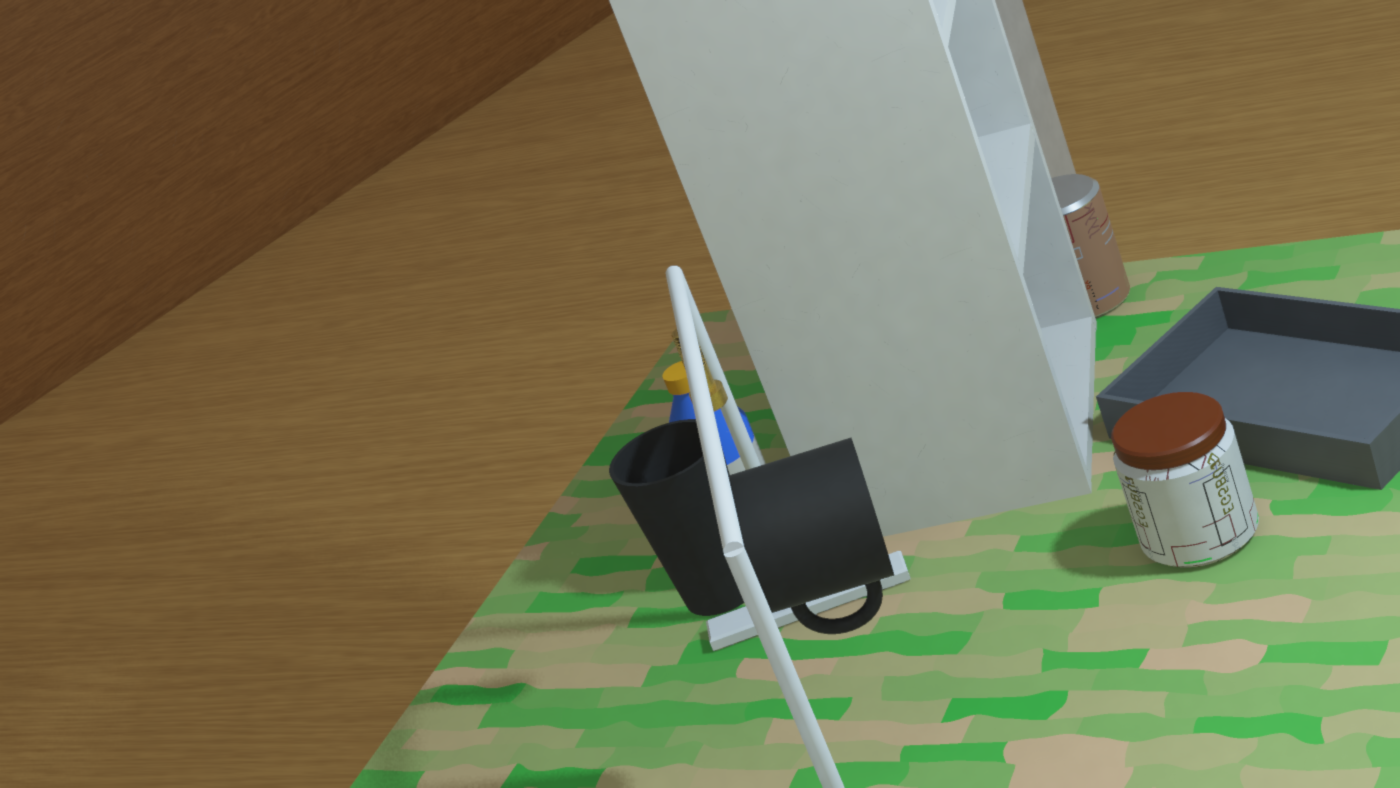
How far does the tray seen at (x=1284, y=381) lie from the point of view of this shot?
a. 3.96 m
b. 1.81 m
b
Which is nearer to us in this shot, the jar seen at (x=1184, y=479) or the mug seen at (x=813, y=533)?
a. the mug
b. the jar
a
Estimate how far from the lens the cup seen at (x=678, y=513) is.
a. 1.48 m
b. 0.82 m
a
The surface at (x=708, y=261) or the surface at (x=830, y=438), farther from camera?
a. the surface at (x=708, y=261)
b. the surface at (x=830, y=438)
a
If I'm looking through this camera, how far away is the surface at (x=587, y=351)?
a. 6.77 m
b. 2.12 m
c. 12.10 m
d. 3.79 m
d
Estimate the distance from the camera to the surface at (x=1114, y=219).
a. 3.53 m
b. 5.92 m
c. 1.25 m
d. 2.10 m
a
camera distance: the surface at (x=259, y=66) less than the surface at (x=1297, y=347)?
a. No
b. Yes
a
